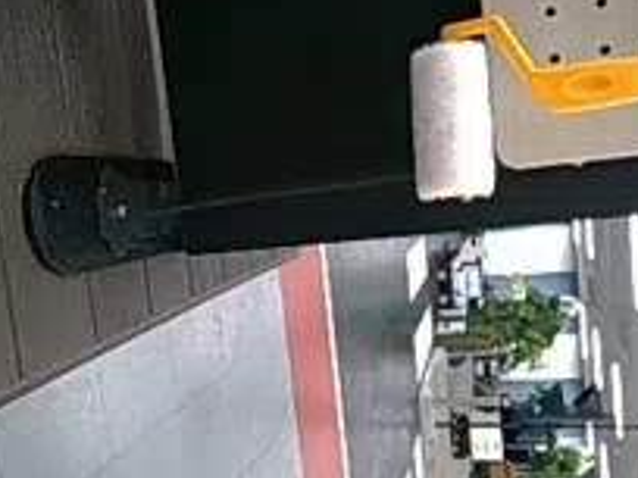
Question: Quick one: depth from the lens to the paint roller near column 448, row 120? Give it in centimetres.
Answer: 33

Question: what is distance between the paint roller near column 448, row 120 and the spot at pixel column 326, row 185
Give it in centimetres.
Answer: 11

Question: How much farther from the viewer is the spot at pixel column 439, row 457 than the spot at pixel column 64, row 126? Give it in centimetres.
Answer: 644

